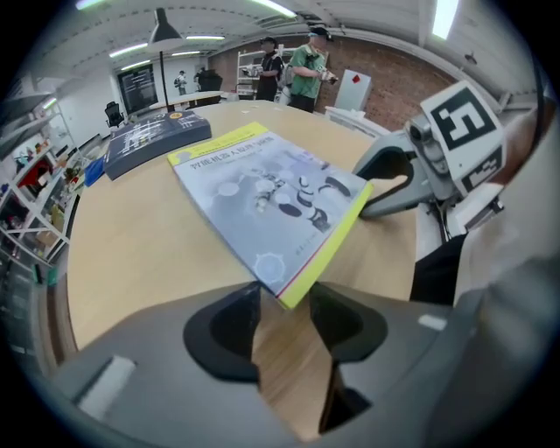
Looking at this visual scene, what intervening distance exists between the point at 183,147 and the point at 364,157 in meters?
0.351

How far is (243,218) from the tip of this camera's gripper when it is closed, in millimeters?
72

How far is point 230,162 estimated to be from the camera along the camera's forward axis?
6.45 inches

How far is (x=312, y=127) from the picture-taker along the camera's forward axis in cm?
42.6

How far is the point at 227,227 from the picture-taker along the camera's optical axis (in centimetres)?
11.7

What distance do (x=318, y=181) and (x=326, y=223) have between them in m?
0.063

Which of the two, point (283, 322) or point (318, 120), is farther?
point (318, 120)

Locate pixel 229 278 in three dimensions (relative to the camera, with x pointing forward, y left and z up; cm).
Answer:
(10.5, 4.5, -5.3)

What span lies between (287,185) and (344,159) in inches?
9.11

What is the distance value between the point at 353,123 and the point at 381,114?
2.235 meters

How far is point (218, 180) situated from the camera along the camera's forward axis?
0.466 feet

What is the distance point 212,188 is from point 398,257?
0.854ft

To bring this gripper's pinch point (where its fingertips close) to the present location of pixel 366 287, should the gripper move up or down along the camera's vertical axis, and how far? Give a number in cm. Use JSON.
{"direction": "down", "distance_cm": 2.2}

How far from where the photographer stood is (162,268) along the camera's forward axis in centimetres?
9.7

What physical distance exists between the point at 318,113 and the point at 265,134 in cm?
398.5

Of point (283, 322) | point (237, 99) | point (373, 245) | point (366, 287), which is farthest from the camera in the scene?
point (237, 99)

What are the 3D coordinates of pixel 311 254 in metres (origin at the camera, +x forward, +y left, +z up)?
(0.103, -0.024, -0.029)

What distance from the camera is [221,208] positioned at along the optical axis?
4.65 inches

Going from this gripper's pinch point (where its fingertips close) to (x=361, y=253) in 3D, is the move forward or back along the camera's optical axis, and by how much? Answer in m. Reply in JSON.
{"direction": "forward", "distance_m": 0.034}

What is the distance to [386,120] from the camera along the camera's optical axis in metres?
2.014

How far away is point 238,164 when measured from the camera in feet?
0.531

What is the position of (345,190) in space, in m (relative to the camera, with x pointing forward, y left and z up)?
(0.157, -0.081, 0.036)

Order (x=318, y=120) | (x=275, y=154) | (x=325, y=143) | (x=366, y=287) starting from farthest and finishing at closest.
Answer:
(x=318, y=120) → (x=325, y=143) → (x=275, y=154) → (x=366, y=287)

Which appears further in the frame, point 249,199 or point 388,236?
point 388,236

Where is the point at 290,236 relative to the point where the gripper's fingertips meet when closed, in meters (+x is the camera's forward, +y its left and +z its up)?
(0.000, 0.001, 0.038)

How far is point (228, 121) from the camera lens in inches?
13.99

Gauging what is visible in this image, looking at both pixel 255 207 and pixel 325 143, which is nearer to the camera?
pixel 255 207
